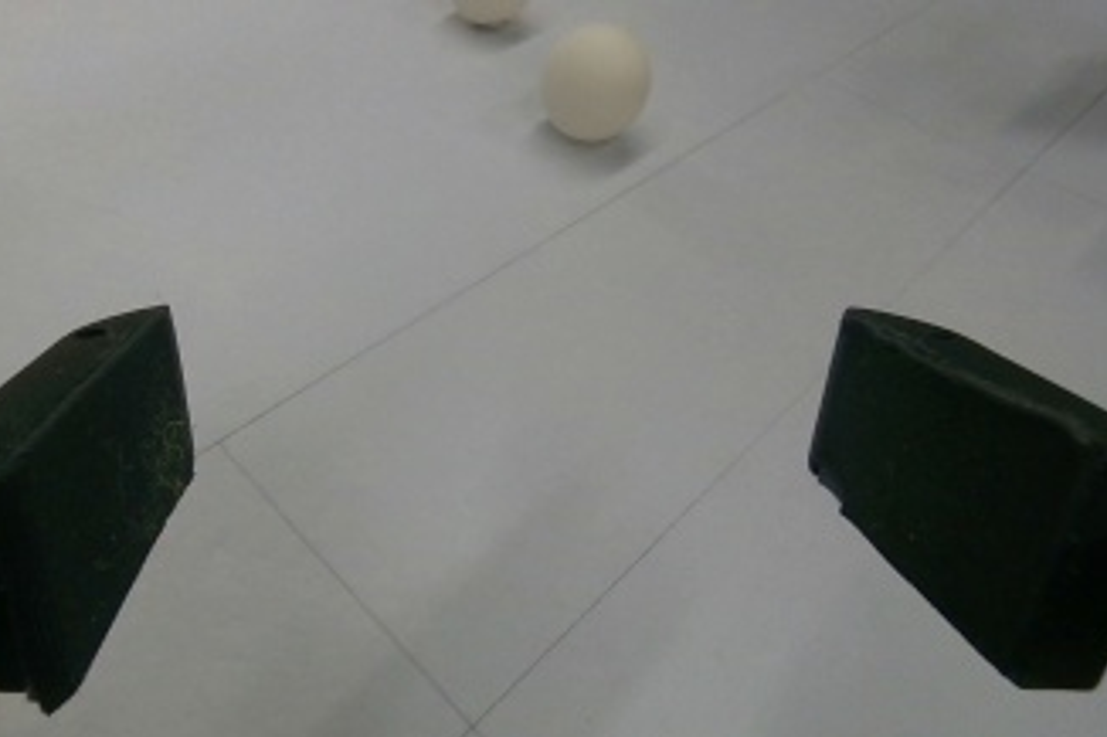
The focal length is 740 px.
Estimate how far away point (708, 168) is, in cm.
27.7
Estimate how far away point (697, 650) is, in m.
0.16
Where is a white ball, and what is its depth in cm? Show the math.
Pixel: (595, 69)
Opposite edges: (545, 83), (650, 83)
Apparent size = 650 - 545 = 105 px
True size ≈ 3.7 cm
Depth = focal length * true size / apparent size = 740 * 3.7 / 105 = 26.1 cm
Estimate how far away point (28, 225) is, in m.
0.23
